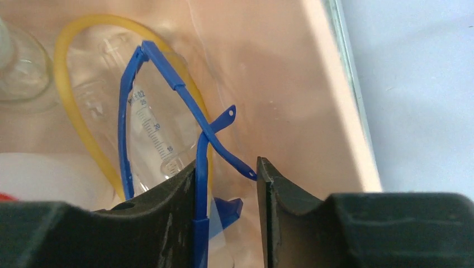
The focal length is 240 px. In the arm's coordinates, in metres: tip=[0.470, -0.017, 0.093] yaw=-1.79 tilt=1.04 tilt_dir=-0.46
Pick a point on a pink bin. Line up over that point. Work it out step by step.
Pink bin: at (335, 84)
Where the gripper would land: (206, 163)
Gap right in the picture ≈ 0.023 m
Gap up in the picture ≈ 0.033 m
Picture right, in the arm's axes = (cos(yaw), sin(yaw)) = (cos(-1.79), sin(-1.79)) = (-0.217, -0.976)
Picture up, in the arm's axes = (-sin(yaw), cos(yaw)) = (0.976, -0.217)
Move = gap right · picture right + gap up · picture up = 0.023 · (-0.217, -0.976) + 0.033 · (0.976, -0.217) = (0.027, -0.030) m
Goal = tip + move = (0.470, -0.017) + (0.027, -0.030) = (0.497, -0.047) m
Length of the move = √(0.027² + (-0.030)²) = 0.040 m
Lined up before the move (within 0.02 m)? 0.040 ≥ 0.02, so no
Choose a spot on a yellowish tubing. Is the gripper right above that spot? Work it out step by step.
Yellowish tubing: at (72, 33)
Where the gripper would land: (206, 163)
Gap right in the picture ≈ -0.105 m
Gap up in the picture ≈ 0.096 m
Picture right, in the arm's axes = (cos(yaw), sin(yaw)) = (cos(-1.79), sin(-1.79)) = (-0.217, -0.976)
Picture up, in the arm's axes = (-sin(yaw), cos(yaw)) = (0.976, -0.217)
Move = gap right · picture right + gap up · picture up = -0.105 · (-0.217, -0.976) + 0.096 · (0.976, -0.217) = (0.116, 0.082) m
Goal = tip + move = (0.470, -0.017) + (0.116, 0.082) = (0.586, 0.065) m
Length of the move = √(0.116² + 0.082²) = 0.142 m
Lined up (within 0.02 m)? 0.142 ≥ 0.02, so no
